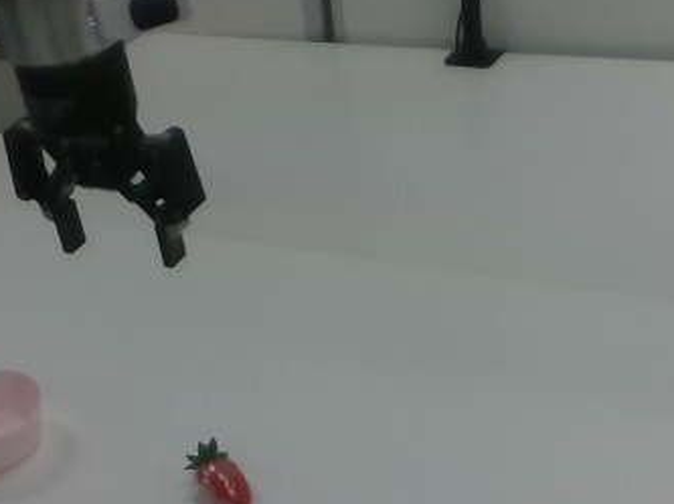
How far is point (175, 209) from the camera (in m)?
0.846
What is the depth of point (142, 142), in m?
0.835
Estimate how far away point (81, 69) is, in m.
0.800
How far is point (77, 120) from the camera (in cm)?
81.3
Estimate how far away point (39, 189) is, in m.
0.909
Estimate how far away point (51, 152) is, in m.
0.872
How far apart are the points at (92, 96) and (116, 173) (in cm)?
6.1
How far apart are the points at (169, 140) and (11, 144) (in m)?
0.132
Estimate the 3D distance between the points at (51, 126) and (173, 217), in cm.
10.4
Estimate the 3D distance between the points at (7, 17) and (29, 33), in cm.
1.7
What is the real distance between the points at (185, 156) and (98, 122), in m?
0.064
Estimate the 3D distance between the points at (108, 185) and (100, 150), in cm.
2.8
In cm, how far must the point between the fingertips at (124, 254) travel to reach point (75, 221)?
4.7
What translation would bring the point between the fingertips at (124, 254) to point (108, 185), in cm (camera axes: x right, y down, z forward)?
-0.4, -4.6, -5.0
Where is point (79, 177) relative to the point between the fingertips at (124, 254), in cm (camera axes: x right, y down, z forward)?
-2.6, -5.3, -4.1
